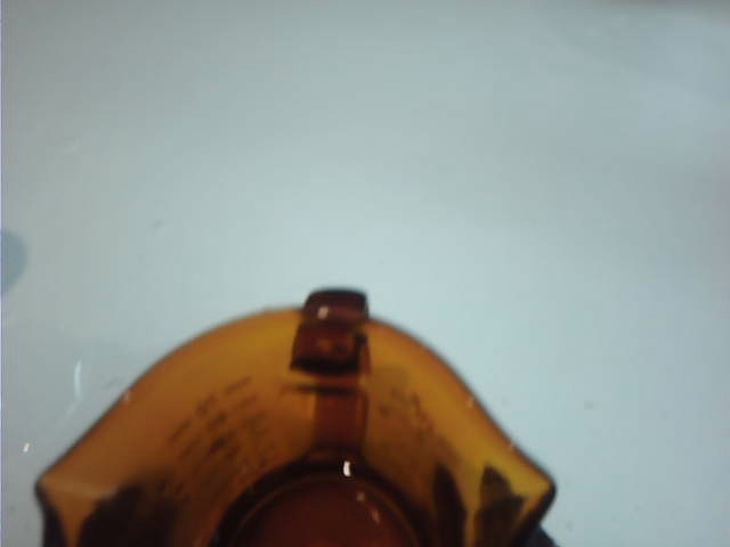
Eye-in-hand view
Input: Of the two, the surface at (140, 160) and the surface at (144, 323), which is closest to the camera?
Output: surface at (144, 323)
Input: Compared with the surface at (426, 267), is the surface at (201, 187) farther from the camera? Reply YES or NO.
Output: YES
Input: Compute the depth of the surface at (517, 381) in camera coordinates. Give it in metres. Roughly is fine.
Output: 0.15
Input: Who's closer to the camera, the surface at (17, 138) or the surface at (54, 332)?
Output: surface at (54, 332)
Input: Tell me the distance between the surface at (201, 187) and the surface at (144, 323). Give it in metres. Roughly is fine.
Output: 0.07
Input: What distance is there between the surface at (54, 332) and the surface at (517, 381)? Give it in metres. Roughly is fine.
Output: 0.14
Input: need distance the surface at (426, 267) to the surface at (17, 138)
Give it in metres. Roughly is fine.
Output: 0.20
